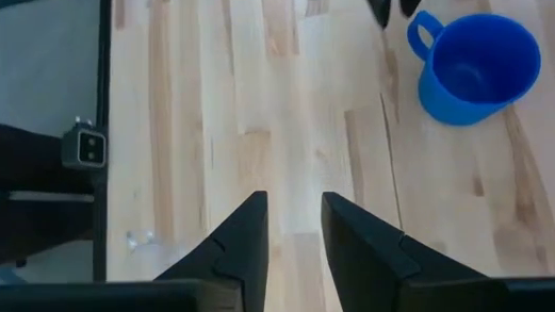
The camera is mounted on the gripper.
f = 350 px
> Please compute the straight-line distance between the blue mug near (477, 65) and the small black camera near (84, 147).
approx. 46.7 cm
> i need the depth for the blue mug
approx. 37.0 cm
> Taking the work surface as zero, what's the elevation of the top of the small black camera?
approx. 5.5 cm
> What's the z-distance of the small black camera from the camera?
approx. 43.1 cm
